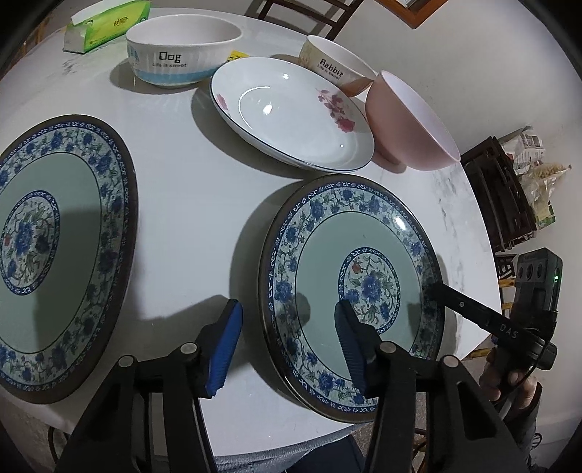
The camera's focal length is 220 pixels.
Along the camera's viewing axis, point (x=405, y=175) is 10.8 inches out.
Seen from the camera, of point (x=318, y=303) and point (x=465, y=260) the further one is point (x=465, y=260).
When point (x=387, y=220) and point (x=311, y=410) are compared by distance to the camera, the closer is point (x=311, y=410).
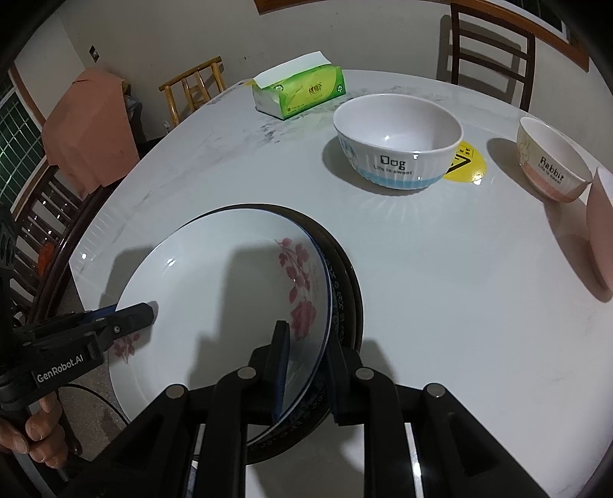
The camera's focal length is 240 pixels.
Along the camera's viewing axis, point (x=183, y=154) is 13.8 inches out.
Seen from the camera, of point (x=302, y=344) and point (x=109, y=255) the further one is point (x=109, y=255).
When point (x=451, y=92) and point (x=440, y=294) are compared by distance to the camera, the closer is point (x=440, y=294).
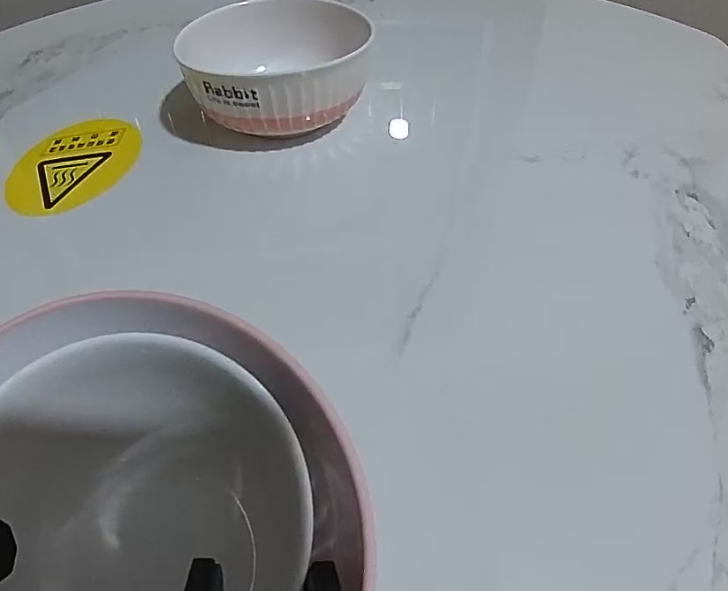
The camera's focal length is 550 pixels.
Along the camera's viewing axis, point (x=455, y=369) is 9.1 inches out.
Seen from the camera, of point (x=180, y=17) and point (x=23, y=179) the further one is point (x=180, y=17).
When point (x=146, y=461) and point (x=78, y=285) are compared by distance to the camera, the closer is point (x=146, y=461).
